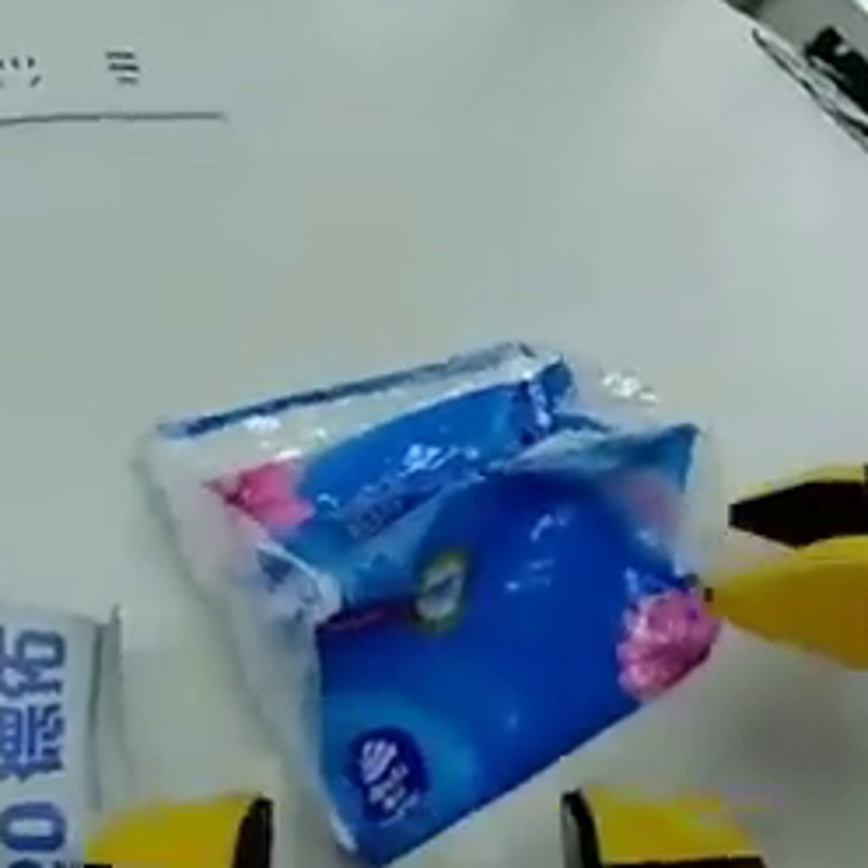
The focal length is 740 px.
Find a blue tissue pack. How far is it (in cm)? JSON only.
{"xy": [435, 547], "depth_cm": 15.7}
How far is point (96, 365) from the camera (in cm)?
17.1
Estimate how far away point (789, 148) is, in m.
0.59
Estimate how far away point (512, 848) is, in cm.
15.2
